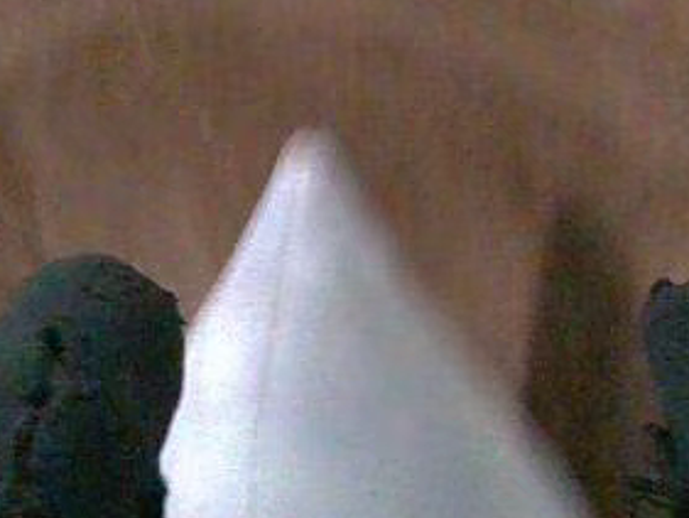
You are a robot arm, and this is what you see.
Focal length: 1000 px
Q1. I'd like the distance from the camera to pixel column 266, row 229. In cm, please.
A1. Approximately 21.4 cm

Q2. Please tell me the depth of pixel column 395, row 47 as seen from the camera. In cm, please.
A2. Approximately 32.1 cm

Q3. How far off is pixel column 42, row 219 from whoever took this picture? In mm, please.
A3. Approximately 492 mm

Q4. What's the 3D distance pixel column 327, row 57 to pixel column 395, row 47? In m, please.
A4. Approximately 0.034 m

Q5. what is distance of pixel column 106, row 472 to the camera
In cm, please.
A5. Approximately 7.3 cm

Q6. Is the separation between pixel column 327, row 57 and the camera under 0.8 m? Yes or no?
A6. Yes

